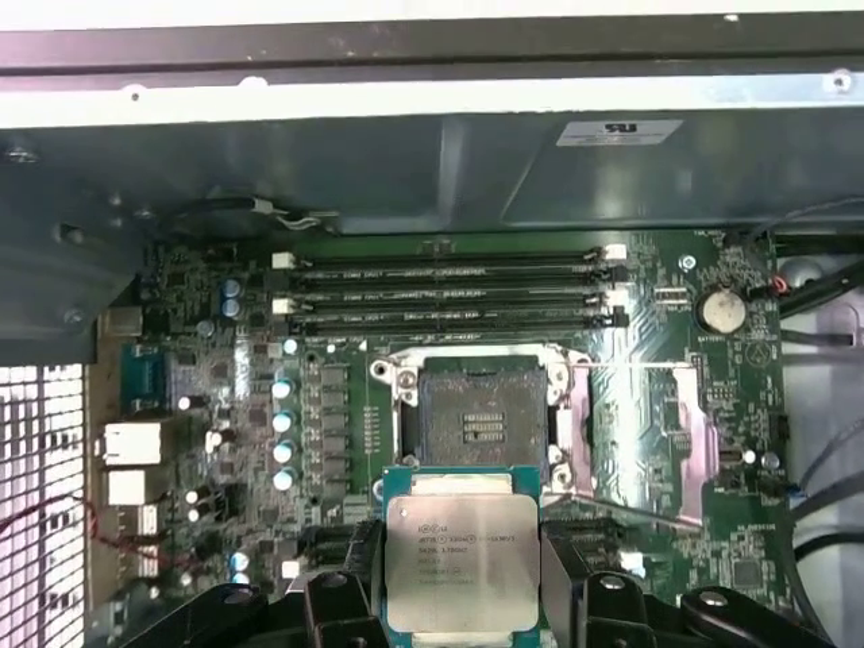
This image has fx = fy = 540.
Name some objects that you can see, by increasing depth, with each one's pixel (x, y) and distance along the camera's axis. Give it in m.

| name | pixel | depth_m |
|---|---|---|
| black cable | [852, 485] | 0.205 |
| red wire | [91, 515] | 0.213 |
| black cable | [288, 218] | 0.228 |
| black cable | [771, 223] | 0.231 |
| black cable | [783, 524] | 0.235 |
| metal CPU socket | [498, 417] | 0.248 |
| black RAM slot | [459, 313] | 0.251 |
| green computer motherboard | [640, 374] | 0.252 |
| black cable | [813, 546] | 0.253 |
| black cable | [814, 294] | 0.261 |
| black cable | [801, 338] | 0.266 |
| black cable | [848, 243] | 0.268 |
| black cable | [853, 429] | 0.268 |

